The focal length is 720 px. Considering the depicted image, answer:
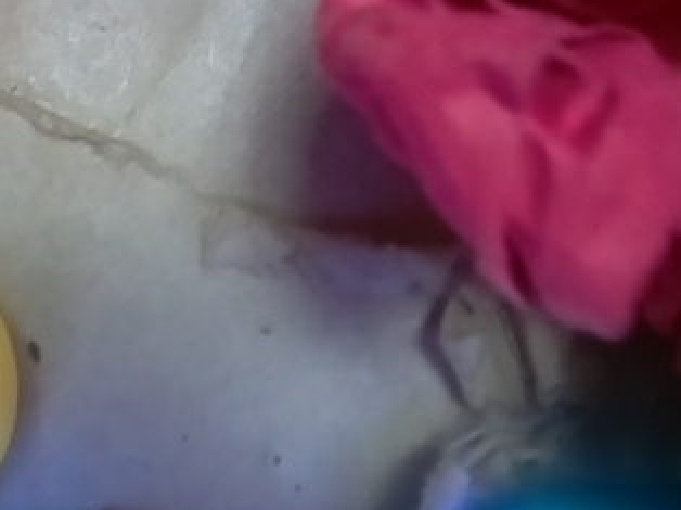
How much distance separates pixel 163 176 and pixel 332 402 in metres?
0.027

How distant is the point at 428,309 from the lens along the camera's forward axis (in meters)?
0.075

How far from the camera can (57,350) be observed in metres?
0.062

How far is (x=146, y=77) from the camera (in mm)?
66

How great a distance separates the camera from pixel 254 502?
2.66 inches

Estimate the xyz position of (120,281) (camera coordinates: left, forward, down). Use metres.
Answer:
(0.020, 0.065, 0.002)

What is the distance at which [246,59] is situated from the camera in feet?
0.228

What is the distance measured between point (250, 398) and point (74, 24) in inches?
1.53

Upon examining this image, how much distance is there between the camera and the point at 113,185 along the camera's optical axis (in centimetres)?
6.5

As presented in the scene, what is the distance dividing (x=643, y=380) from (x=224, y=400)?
46 millimetres

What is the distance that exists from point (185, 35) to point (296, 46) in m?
0.011

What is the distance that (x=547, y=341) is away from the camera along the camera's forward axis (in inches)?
3.16

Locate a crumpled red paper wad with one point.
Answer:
[643, 100]

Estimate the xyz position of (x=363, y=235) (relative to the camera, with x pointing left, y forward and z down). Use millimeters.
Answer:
(-2, 73, -2)

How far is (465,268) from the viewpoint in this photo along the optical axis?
0.077 meters
